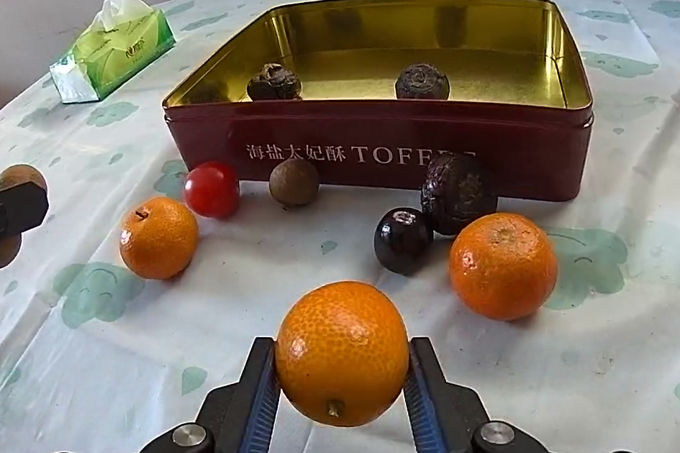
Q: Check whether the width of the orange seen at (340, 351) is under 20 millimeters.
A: No.
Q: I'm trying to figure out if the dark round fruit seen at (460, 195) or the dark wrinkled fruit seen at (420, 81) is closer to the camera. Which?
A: The dark round fruit.
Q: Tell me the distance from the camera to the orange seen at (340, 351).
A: 103 millimeters.
